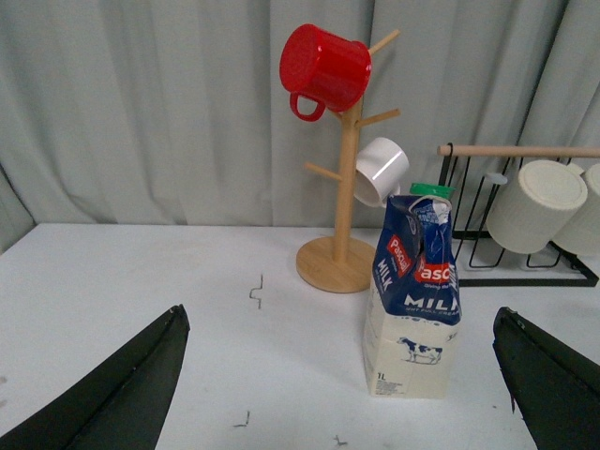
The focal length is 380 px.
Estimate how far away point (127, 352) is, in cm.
7.9
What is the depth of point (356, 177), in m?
0.48
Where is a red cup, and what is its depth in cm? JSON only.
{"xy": [323, 67], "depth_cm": 34.9}
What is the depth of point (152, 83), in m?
0.49
